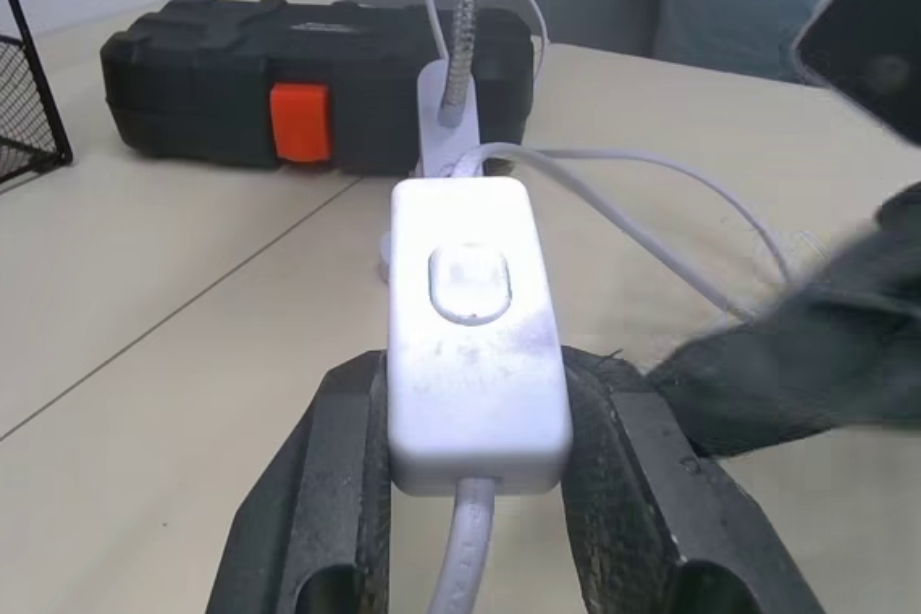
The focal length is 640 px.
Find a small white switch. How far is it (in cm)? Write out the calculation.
Position in the image: (469, 275)
Opposite edges: (430, 287), (509, 282)
Size in the image = √((509 - 430)² + (287 - 282)²) = 79 px
Real size ≈ 1.1 cm
Depth = focal length × real size / size in the image = 640 × 1.1 / 79 = 8.9 cm
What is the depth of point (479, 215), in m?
0.10
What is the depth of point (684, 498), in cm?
6.2
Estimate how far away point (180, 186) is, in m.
0.35
